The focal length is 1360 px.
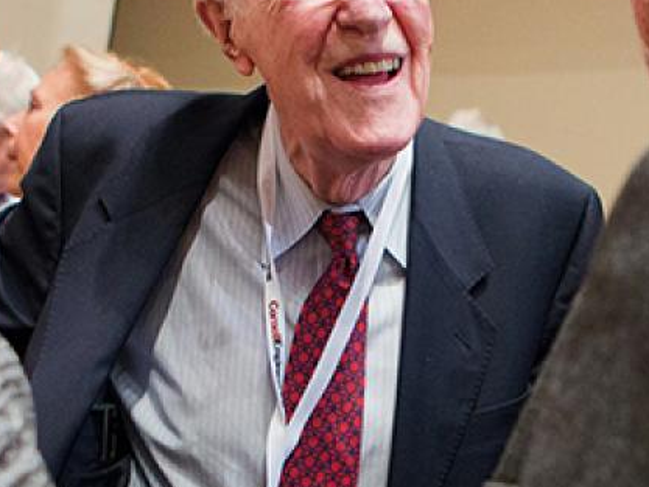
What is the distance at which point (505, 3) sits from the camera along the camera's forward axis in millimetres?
6997

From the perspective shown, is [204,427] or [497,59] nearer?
[204,427]

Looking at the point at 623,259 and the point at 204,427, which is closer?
the point at 623,259

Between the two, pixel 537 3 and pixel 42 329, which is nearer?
pixel 42 329

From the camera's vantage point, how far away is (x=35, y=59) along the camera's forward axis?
5.70 metres

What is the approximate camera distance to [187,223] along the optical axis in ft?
7.41

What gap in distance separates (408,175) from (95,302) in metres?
0.56

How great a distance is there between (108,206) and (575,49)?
5.02 meters

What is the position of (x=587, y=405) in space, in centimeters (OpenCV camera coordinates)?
(16, 10, 85)

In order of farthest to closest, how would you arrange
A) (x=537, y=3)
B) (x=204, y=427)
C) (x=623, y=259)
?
(x=537, y=3), (x=204, y=427), (x=623, y=259)

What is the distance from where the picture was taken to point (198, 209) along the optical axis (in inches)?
90.6

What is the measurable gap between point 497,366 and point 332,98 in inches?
20.2

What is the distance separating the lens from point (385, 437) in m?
2.05

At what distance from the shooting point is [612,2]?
22.7 feet

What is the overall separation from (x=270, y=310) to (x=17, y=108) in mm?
2964

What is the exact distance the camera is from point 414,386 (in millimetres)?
2043

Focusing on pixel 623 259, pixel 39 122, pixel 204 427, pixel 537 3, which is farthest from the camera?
pixel 537 3

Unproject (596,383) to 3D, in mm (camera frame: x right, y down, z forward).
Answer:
(168, 86, 847)

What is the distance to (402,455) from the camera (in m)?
2.01

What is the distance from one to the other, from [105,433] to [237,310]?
28 centimetres

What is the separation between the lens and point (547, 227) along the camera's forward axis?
2196 millimetres

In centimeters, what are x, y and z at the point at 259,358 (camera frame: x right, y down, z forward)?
(-10, 18, 213)

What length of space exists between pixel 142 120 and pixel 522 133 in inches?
189
